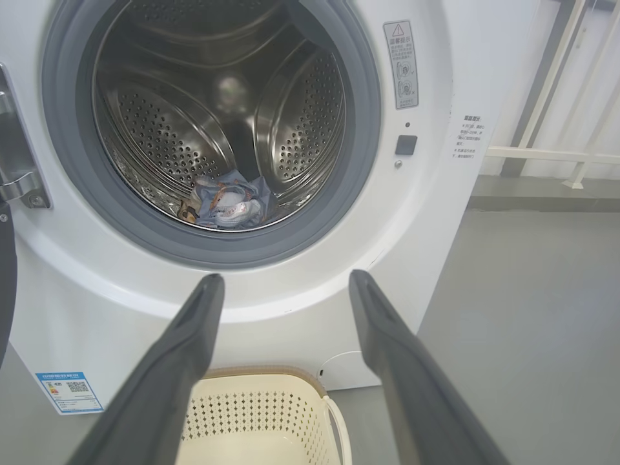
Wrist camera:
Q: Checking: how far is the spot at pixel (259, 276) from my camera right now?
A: ~412mm
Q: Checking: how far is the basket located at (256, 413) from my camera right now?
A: ~485mm
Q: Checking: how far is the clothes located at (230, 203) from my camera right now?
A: ~483mm
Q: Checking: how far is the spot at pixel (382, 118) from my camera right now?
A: ~331mm
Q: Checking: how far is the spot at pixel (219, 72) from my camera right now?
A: ~563mm
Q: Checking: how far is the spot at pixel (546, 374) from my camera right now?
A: ~658mm
